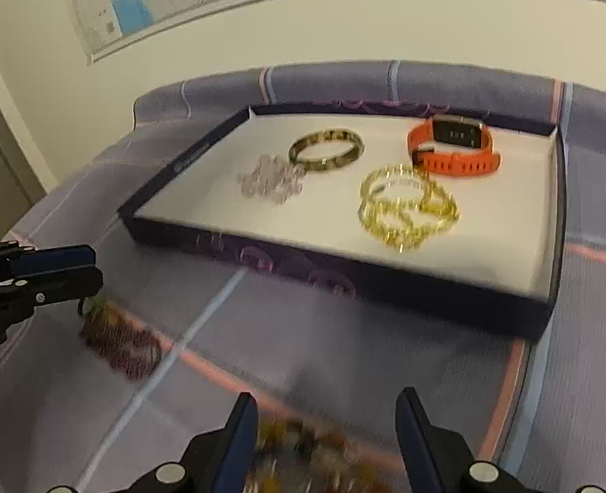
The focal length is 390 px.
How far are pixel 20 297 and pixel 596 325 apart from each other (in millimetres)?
292

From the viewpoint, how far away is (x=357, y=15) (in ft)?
1.18

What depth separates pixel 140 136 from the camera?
514 millimetres

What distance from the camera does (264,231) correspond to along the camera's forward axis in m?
0.26

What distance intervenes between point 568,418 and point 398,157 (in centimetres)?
22.4

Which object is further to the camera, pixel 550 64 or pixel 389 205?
pixel 550 64

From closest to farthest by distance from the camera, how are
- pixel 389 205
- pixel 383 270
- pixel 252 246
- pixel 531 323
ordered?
pixel 531 323, pixel 383 270, pixel 252 246, pixel 389 205

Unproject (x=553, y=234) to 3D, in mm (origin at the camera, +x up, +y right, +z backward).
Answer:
(12, 139, -181)

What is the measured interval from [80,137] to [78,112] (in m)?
0.10

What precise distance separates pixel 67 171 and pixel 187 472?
4.498ft

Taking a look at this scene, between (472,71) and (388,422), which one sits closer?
(388,422)

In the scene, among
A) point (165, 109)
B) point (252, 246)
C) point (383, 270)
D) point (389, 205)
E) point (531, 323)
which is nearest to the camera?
point (531, 323)

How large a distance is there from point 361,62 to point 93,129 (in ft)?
2.49

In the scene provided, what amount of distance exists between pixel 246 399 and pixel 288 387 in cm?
6.3

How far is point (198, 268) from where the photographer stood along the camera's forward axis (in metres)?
0.25

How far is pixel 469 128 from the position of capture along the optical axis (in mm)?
272

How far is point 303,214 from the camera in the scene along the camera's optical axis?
26.2cm

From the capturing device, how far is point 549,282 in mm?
154

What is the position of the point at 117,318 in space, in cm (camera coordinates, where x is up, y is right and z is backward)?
(-4.3, -12.3, -22.8)

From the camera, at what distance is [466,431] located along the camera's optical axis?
0.13 m

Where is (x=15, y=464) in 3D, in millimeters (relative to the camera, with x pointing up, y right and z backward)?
(-124, -184, -159)

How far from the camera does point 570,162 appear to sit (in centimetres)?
24.4

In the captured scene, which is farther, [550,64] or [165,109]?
[165,109]
